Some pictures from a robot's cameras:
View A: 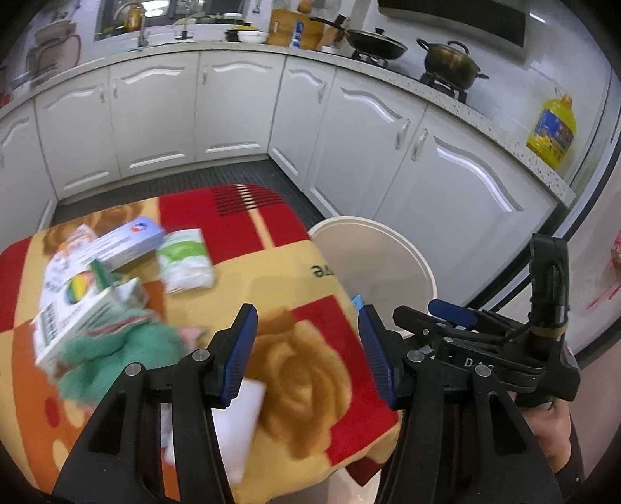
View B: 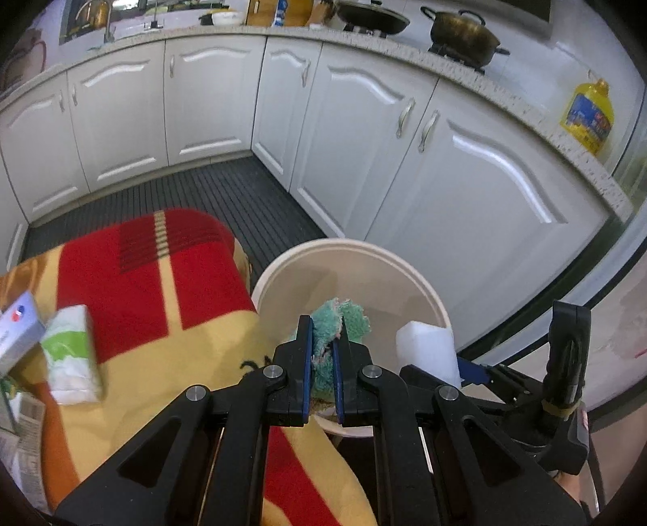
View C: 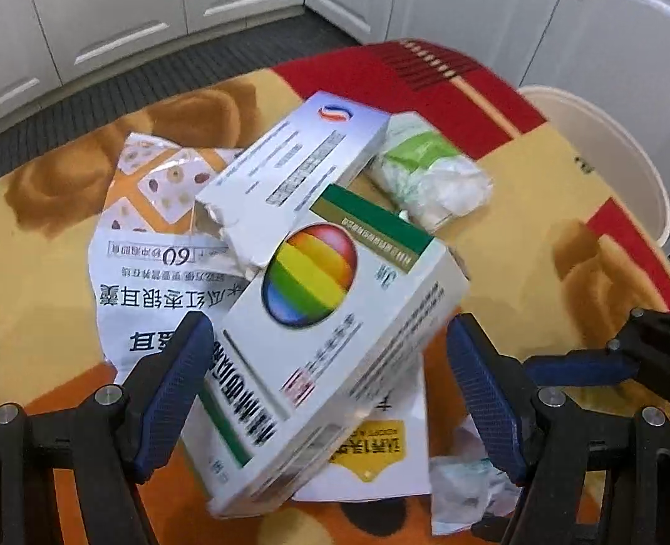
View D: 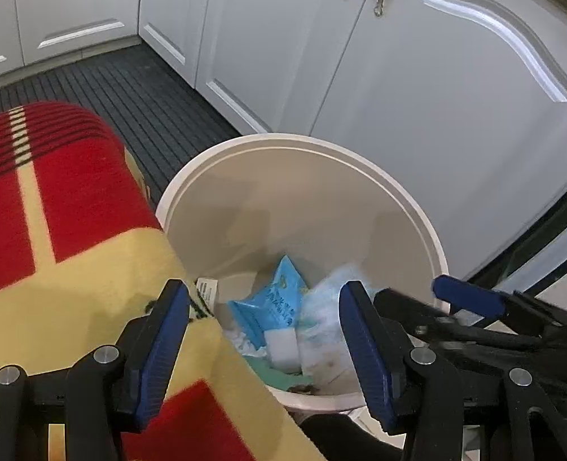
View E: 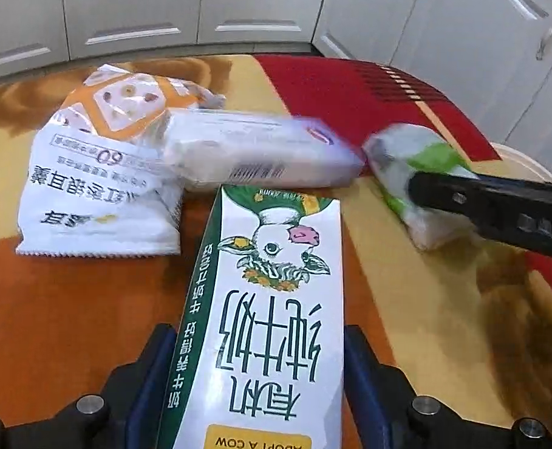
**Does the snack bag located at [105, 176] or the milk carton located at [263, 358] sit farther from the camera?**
snack bag

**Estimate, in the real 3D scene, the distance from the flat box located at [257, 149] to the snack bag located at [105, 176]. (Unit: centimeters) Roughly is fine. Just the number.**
7

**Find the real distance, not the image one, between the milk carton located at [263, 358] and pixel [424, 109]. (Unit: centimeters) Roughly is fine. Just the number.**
28

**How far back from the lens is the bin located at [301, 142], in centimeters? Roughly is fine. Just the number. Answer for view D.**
35

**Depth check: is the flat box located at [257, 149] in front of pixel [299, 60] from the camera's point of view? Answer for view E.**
yes

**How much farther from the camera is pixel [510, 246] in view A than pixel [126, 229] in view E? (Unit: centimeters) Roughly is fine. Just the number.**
30

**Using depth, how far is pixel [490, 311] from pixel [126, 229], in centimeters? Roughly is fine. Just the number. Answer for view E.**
19

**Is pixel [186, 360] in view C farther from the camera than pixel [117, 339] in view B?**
no

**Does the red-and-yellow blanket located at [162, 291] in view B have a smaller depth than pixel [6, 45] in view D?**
yes

